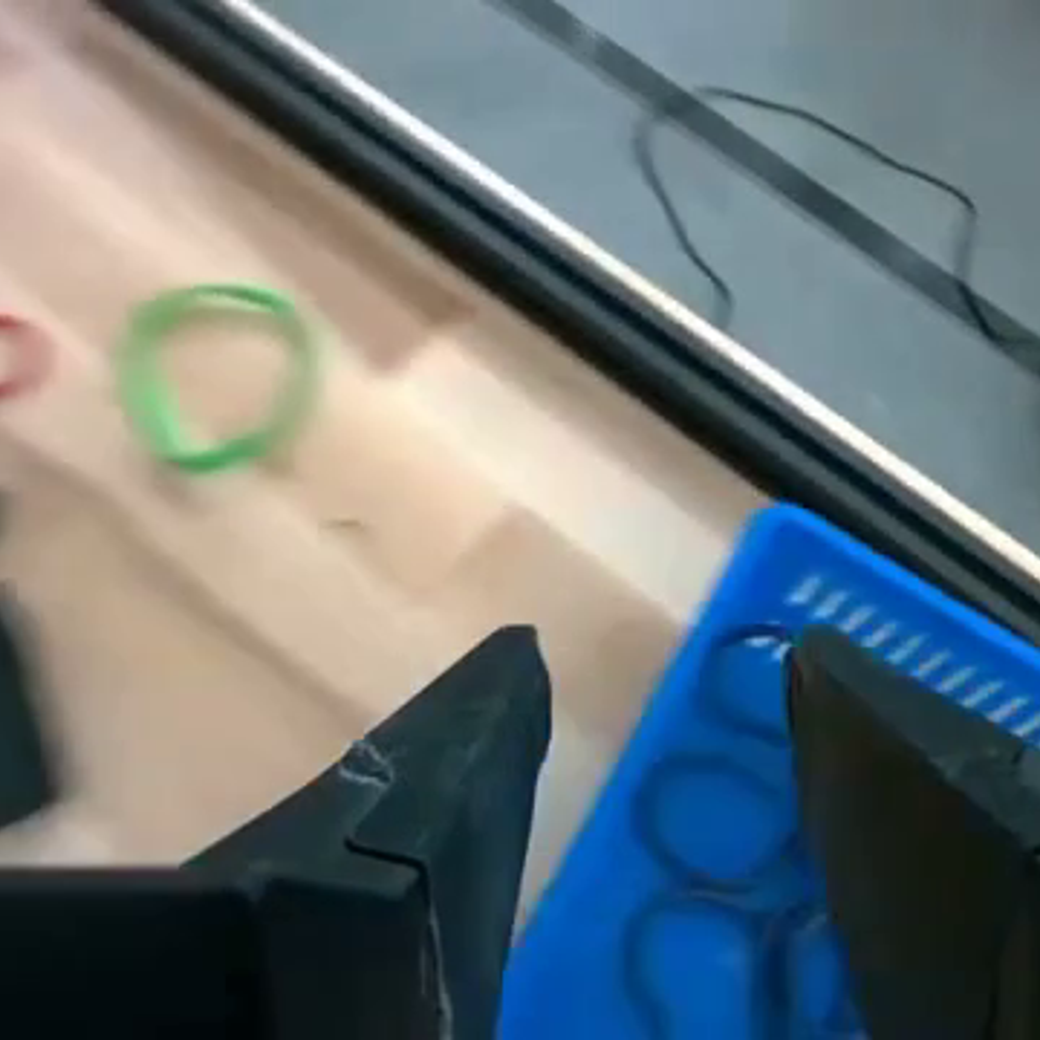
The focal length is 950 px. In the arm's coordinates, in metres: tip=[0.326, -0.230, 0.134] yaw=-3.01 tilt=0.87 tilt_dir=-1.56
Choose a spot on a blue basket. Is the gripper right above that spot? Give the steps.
Blue basket: pixel (674, 949)
Where the gripper would land: (578, 814)
Error right in the picture ≈ 0.032 m
Error up in the picture ≈ -0.020 m
Picture right, in the arm's axes = (cos(yaw), sin(yaw)) = (cos(-3.01), sin(-3.01)) = (-0.991, -0.131)
Picture up, in the arm's axes = (-sin(yaw), cos(yaw)) = (0.131, -0.991)
Move = error right · picture right + error up · picture up = 0.032 · (-0.991, -0.131) + (-0.020) · (0.131, -0.991) = (-0.034, 0.016) m
New position = tip + move = (0.326, -0.230) + (-0.034, 0.016) = (0.292, -0.214) m
Length of the move = √((-0.034)² + 0.016²) = 0.038 m
Lined up (within 0.02 m)? 0.038 ≥ 0.02, so no
